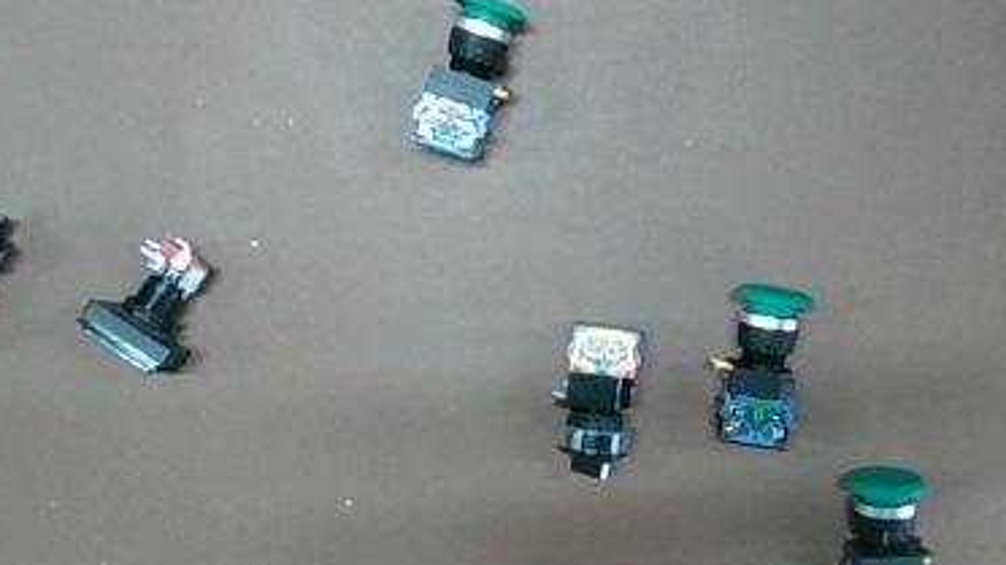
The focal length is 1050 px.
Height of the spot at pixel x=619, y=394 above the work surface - 2.3 centimetres
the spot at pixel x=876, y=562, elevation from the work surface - 2.8 centimetres
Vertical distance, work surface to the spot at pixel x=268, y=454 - 0.0 centimetres
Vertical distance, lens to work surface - 53.8 centimetres
